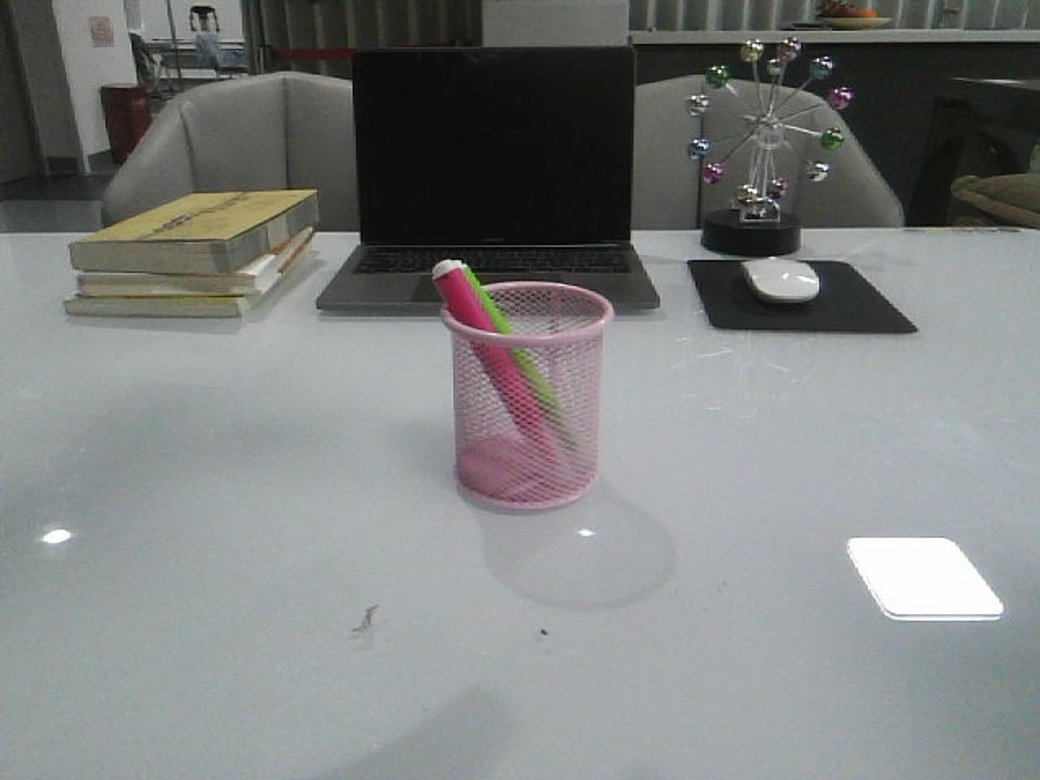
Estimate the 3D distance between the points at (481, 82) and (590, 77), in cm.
11.6
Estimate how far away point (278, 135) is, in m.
1.247
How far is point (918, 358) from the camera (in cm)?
61.0
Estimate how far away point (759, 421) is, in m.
0.517
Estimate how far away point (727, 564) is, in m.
0.382
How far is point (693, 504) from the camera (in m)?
0.429
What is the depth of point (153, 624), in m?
0.344
